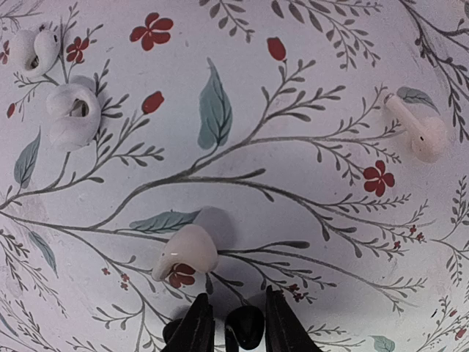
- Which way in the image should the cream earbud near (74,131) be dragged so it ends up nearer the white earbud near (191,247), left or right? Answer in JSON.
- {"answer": "right"}
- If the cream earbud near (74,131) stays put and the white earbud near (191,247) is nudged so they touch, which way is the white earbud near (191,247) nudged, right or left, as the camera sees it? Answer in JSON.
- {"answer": "left"}
